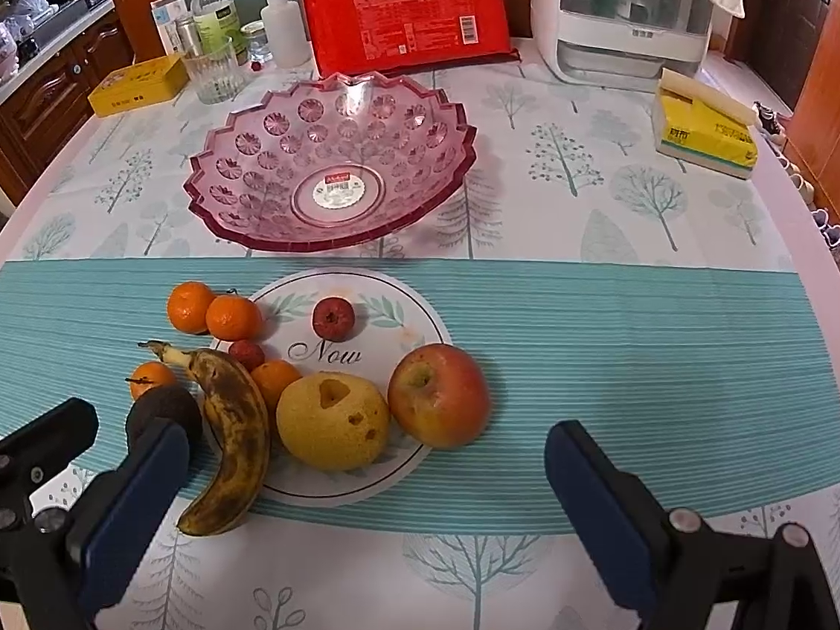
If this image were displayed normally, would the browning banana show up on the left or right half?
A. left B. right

A

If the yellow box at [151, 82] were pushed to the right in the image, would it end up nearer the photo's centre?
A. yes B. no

A

